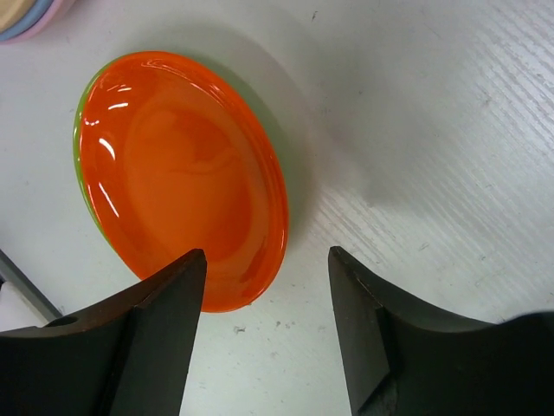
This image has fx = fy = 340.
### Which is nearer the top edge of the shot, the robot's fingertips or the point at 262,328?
The robot's fingertips.

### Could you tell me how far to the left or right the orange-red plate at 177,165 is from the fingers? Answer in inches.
2.2 inches to the left.

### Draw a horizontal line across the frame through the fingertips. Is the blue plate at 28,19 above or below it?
Above.

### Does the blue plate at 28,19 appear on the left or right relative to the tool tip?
Left.

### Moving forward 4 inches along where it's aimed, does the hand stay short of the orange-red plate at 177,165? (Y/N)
N.

